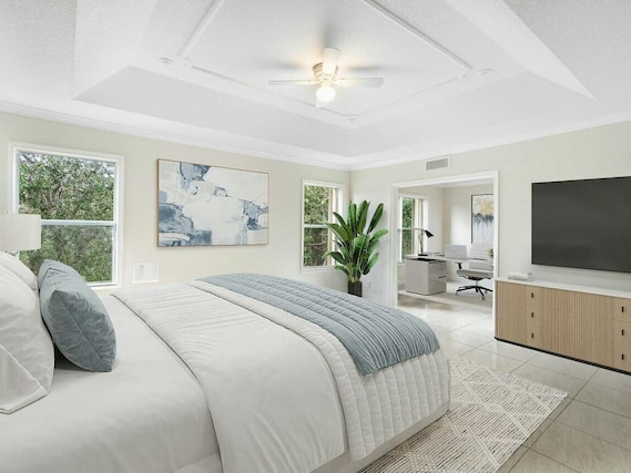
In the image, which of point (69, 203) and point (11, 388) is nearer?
point (11, 388)

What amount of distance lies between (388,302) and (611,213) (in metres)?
3.14

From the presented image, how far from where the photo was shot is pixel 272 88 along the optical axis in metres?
3.11

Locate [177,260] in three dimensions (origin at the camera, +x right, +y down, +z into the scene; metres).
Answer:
(-1.72, 0.30, 4.27)

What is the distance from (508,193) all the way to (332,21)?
3161mm

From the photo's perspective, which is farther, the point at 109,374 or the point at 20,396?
the point at 109,374

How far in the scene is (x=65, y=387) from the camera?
3.94 ft

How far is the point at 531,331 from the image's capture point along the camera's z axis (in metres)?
3.71

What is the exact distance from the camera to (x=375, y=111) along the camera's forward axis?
12.2 feet

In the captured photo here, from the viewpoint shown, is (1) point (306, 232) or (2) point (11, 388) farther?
(1) point (306, 232)

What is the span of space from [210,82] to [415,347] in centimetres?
264

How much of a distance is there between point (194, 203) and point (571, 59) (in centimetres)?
390

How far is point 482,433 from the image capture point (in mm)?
2132

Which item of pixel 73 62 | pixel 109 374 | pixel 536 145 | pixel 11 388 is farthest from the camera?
pixel 536 145

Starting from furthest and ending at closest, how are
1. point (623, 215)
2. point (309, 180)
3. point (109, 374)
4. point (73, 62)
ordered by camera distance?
1. point (309, 180)
2. point (623, 215)
3. point (73, 62)
4. point (109, 374)

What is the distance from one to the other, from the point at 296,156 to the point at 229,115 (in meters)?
1.81

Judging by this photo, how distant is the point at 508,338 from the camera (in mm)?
3901

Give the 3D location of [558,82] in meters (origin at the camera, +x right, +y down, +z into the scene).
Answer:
(1.94, -1.23, 2.80)

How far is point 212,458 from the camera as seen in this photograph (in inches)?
48.2

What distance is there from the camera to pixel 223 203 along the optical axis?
463 centimetres

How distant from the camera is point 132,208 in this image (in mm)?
3924

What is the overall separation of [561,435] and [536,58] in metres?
2.45

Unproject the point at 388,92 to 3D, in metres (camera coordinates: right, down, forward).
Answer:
(0.68, -1.34, 3.23)
